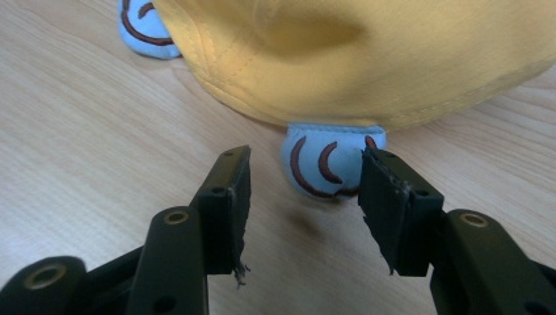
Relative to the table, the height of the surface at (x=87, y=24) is 0 mm.
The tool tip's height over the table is 26 mm.
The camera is 130 mm above the table.
